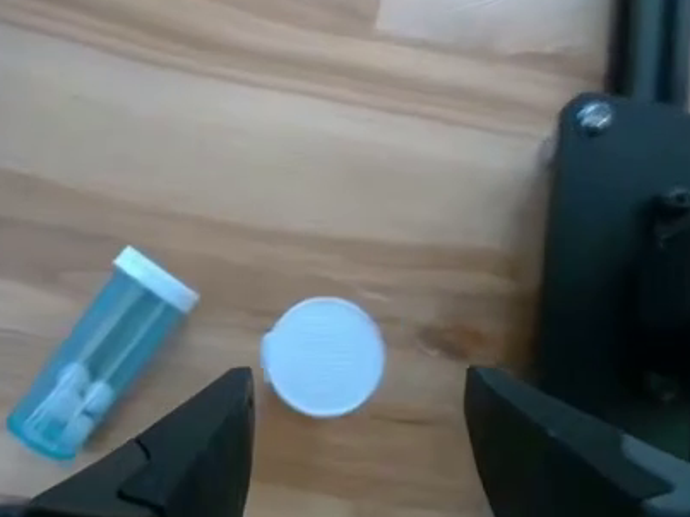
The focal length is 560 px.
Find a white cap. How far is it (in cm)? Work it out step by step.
Position in the image: (142, 269)
Edge pixels: (120, 254), (194, 305)
Span in pixels = √((194 - 120)² + (305 - 254)²) = 90 px
Real span ≈ 2.6 cm
Distance = focal length × real span / span in pixels = 560 × 2.6 / 90 = 16.2 cm
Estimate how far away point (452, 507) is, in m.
0.175
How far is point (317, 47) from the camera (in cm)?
20.0
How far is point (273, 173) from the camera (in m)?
0.191
